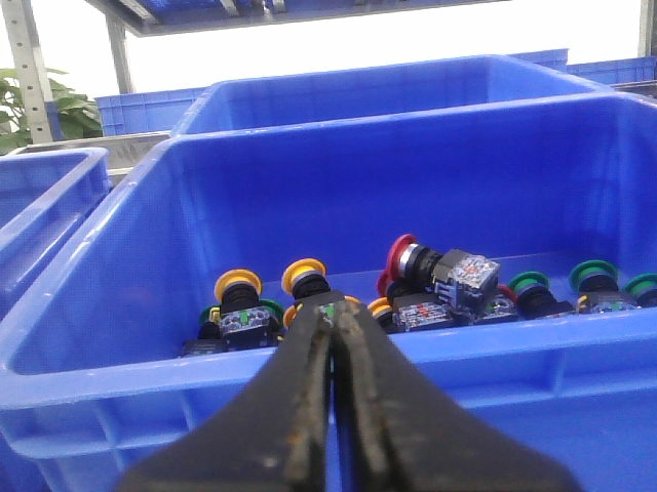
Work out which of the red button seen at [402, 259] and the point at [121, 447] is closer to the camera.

The point at [121, 447]

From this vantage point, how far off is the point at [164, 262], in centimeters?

Approximately 38.5 centimeters

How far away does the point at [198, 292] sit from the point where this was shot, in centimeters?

Approximately 46.4 centimeters

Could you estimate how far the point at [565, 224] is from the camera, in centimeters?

Approximately 50.5 centimeters

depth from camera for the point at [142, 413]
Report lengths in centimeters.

Approximately 18.3 centimeters

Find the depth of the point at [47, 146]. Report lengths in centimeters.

Approximately 111.0 centimeters

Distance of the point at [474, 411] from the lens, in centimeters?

Approximately 18.3 centimeters

